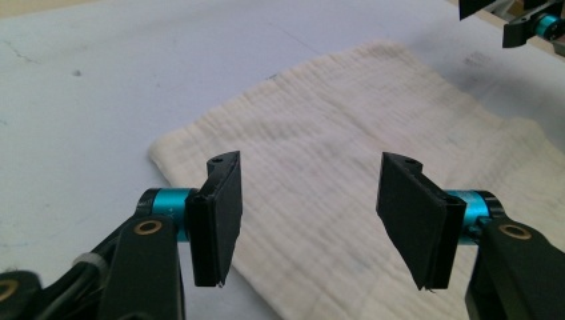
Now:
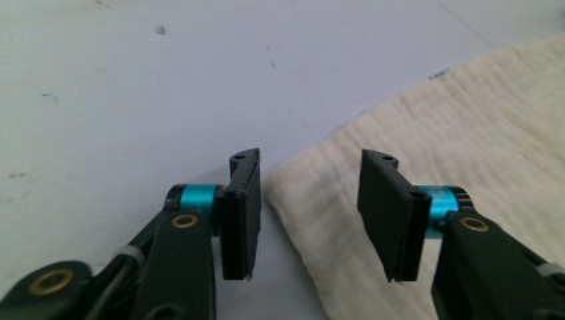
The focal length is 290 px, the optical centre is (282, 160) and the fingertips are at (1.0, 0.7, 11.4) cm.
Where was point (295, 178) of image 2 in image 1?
[167, 145]
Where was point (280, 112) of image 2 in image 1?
[160, 111]
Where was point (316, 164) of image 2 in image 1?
[181, 135]
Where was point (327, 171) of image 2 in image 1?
[188, 139]
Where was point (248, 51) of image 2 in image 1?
[141, 79]
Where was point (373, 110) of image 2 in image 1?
[223, 102]
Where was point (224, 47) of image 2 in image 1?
[124, 78]
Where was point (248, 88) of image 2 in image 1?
[140, 101]
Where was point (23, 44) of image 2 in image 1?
out of view
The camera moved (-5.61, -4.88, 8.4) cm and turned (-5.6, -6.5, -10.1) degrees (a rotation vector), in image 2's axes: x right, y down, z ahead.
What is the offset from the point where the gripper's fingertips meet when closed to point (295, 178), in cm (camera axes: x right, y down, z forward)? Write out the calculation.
Match in image 1: (167, 145)
Lens distortion: small
Without the rotation = (167, 145) rotated by (5.6, 6.5, 10.1) degrees = (209, 101)
Shift in x = 209 - 295 = -86 px
Pixels from centre = 209 - 282 = -73 px
Depth = (focal length * move right - pixels from centre * move ahead) / shift = (290 * (-5.61) - (-73) * 8.4) / (-86) = (-1626.9 - (-613.2)) / (-86) = -1013.7 / (-86) = 11.8 cm
Right of the camera = (x - centre x) * depth / focal length = (295 - 282) * 11.8 / 290 = 0.5 cm
Down from the camera = (y - centre y) * depth / focal length = (178 - 160) * 11.8 / 290 = 0.7 cm
Offset = (right, down, depth) - fingertips = (0.5, 0.7, 11.8) - (1.0, 0.7, 11.4) = (-0.5, 0.0, 0.4) cm
Is that point where the fingertips would close? maybe
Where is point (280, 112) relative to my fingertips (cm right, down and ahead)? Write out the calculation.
Match in image 1: (160, 111)
Lens distortion: small
Without the rotation = (160, 111) rotated by (5.6, 6.5, 10.1) degrees = (207, 66)
Shift in x = 207 - 280 = -73 px
Pixels from centre = 207 - 282 = -75 px
Depth = (focal length * move right - pixels from centre * move ahead) / shift = (290 * (-5.61) - (-75) * 8.4) / (-73) = (-1626.9 - (-630)) / (-73) = -996.9 / (-73) = 13.7 cm
Right of the camera = (x - centre x) * depth / focal length = (280 - 282) * 13.7 / 290 = -0.1 cm
Down from the camera = (y - centre y) * depth / focal length = (112 - 160) * 13.7 / 290 = -2.3 cm
Offset = (right, down, depth) - fingertips = (-0.1, -2.3, 13.7) - (1.0, 0.7, 11.4) = (-1.1, -3.0, 2.3) cm
Is that point where the fingertips would close? no
